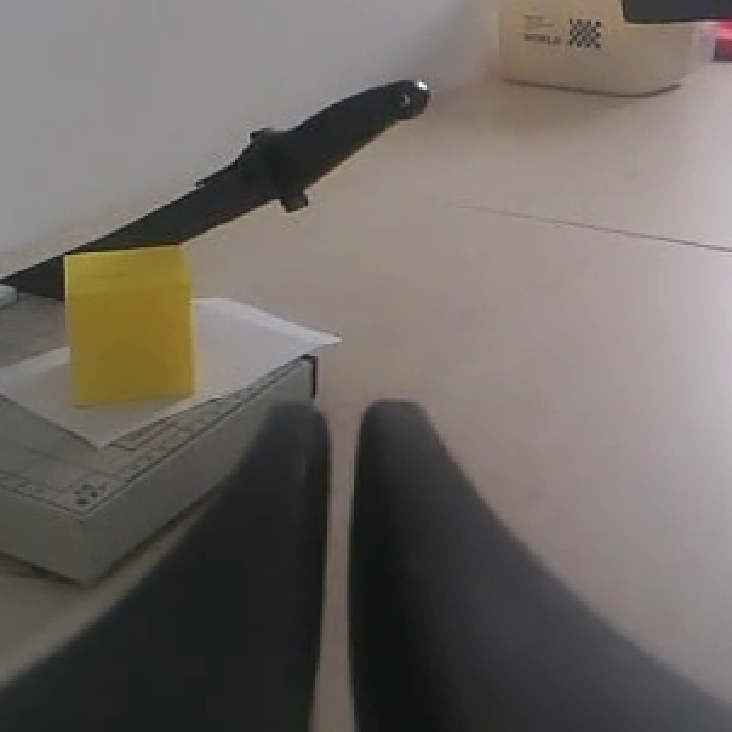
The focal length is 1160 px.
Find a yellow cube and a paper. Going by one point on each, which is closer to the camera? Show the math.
Yellow cube: pixel (127, 299), depth: about 57.2 cm
Paper: pixel (246, 342), depth: about 64.3 cm
Comparison: 57.2 < 64.3
Closer: yellow cube
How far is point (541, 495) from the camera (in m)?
0.56
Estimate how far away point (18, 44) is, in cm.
88.2
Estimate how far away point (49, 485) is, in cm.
51.4
